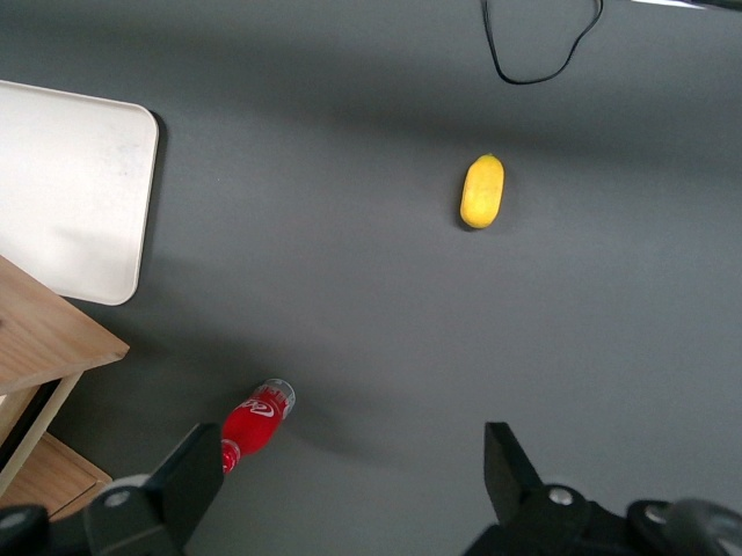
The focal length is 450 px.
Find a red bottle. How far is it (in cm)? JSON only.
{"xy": [253, 422], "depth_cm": 48.1}
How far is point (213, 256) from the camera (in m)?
0.599
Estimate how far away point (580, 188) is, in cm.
56.7
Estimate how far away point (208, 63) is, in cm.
57.9
